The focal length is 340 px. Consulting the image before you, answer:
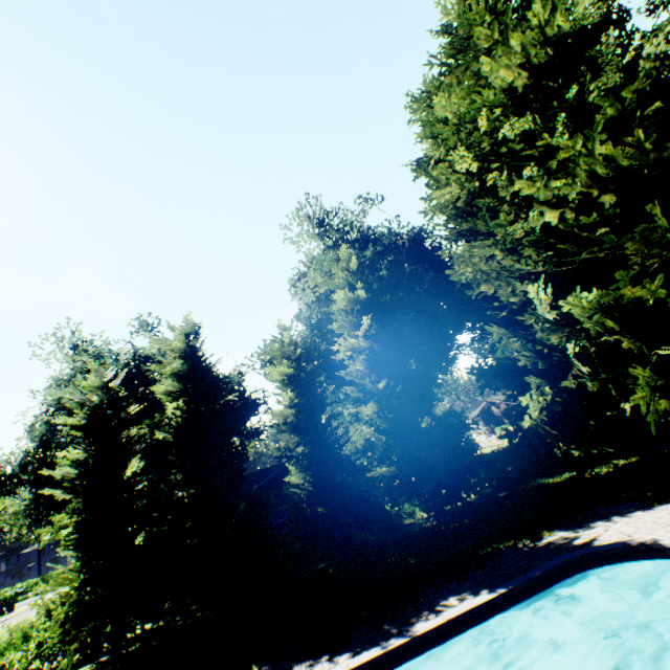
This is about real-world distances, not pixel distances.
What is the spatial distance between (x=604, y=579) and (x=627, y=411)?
5.52m

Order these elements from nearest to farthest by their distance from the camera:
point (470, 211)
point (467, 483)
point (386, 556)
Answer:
point (386, 556), point (467, 483), point (470, 211)

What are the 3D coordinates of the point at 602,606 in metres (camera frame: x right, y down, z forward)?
(6.80, 6.91, 8.52)

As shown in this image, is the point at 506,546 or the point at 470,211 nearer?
the point at 506,546

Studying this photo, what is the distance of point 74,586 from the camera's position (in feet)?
46.4

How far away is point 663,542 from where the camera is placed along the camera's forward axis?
320 inches

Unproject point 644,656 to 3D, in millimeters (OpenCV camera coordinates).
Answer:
(7175, 7466, 7770)

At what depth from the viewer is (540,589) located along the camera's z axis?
8555 millimetres

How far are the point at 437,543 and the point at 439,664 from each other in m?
6.28

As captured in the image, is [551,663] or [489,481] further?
[489,481]

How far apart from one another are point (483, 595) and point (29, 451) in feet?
109

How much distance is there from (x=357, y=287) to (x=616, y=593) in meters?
15.8

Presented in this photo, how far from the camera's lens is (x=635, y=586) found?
843 cm

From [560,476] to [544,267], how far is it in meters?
11.3

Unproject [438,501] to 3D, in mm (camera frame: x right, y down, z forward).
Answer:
(5305, 8590, 17234)

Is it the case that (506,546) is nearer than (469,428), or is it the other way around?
(506,546)

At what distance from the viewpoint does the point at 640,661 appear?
7707mm

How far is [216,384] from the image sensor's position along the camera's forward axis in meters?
17.4

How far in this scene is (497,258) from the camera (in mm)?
16125

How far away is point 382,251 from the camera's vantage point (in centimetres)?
3269

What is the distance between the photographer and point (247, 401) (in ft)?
129

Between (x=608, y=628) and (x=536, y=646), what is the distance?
6.65ft

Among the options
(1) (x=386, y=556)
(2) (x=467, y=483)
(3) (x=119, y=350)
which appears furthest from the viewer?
(3) (x=119, y=350)
